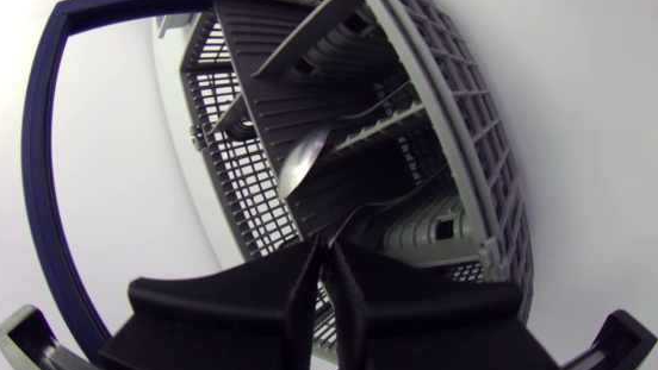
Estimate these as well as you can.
Give me the range from the camera to the spoon at column 303, row 169. Report lengths in centimetres. -> Around 10.8 centimeters
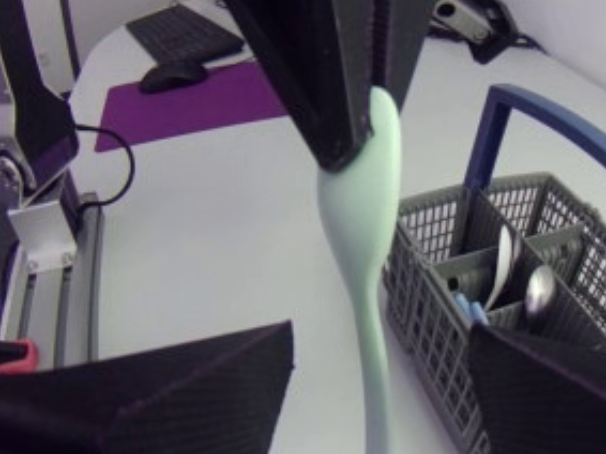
Give me the range from the camera to point column 418, row 264. Report lengths in centimetres. -> Around 30.0 centimeters
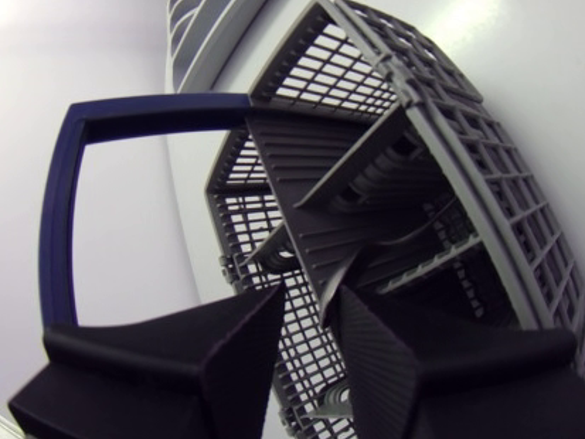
Give me the range from the camera to the basket at column 493, row 215. Report lengths in centimetres. -> Around 7.2 centimeters
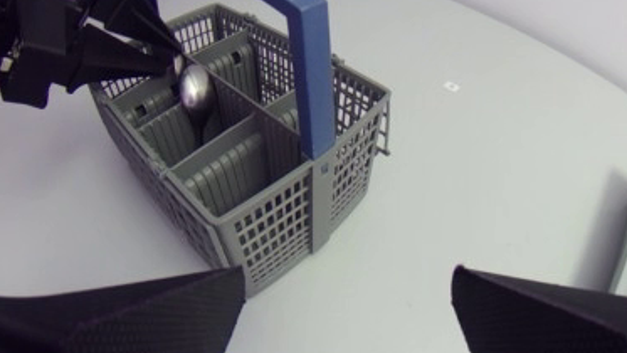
Give me the range from the camera to point column 486, row 98. Report lengths in centimetres. -> Around 44.1 centimeters
